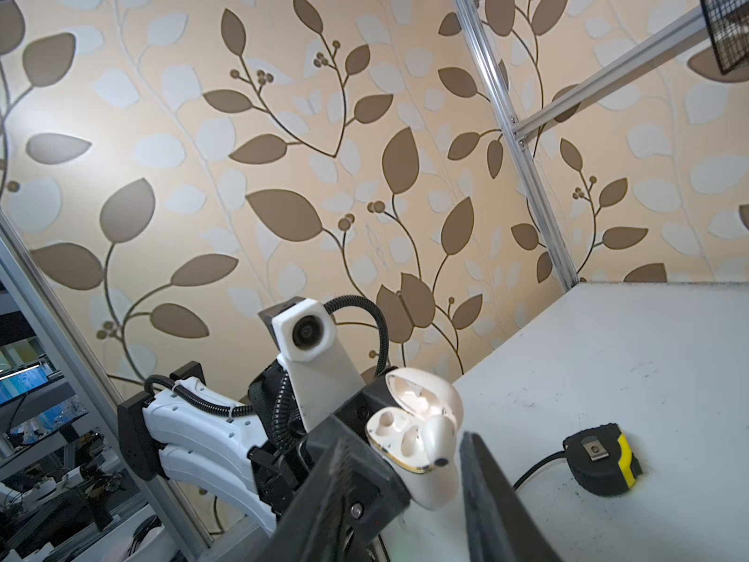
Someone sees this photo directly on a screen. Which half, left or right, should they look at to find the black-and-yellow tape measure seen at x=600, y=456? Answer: right
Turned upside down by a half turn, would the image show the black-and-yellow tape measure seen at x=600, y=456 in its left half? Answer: yes
